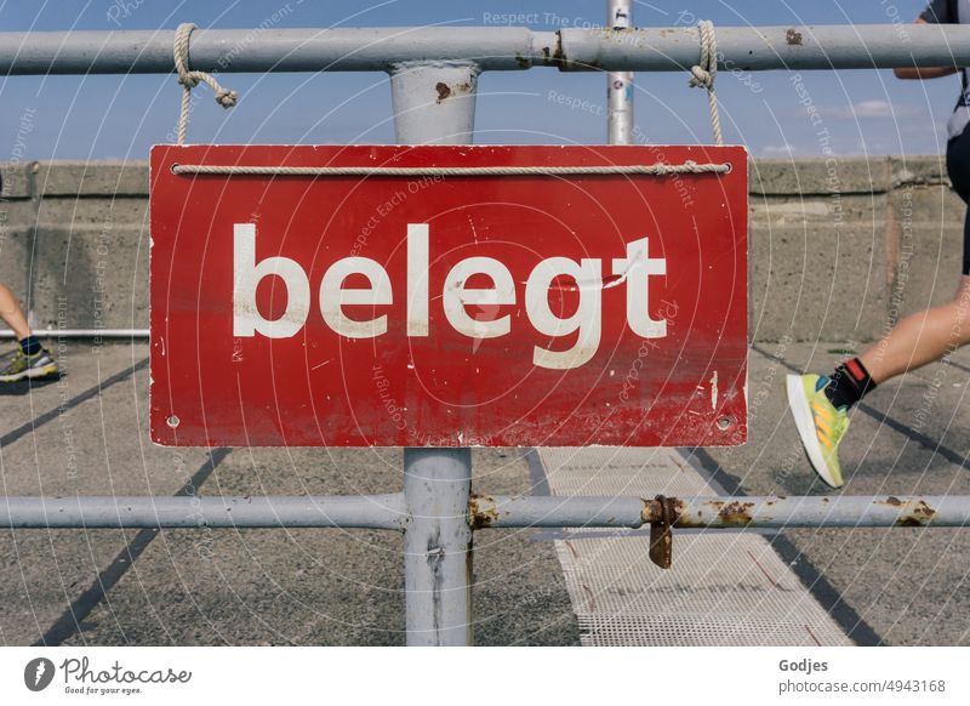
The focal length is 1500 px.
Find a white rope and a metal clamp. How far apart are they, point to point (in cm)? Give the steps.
White rope: pixel (444, 170), depth: about 122.0 cm
Metal clamp: pixel (662, 531), depth: about 130.3 cm
Difference in the image plane: about 35.8 cm
Depth difference = 130.3 - 122.0 = 8.3 cm
Straight-line distance = sqrt(difference in the image plane^2 + depth difference^2) = sqrt(35.8^2 + 8.3^2) = 36.7 cm
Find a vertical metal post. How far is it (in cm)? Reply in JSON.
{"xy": [434, 471], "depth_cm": 127.7}
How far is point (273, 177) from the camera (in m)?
1.24
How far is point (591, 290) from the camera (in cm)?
124.2
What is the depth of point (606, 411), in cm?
126.7
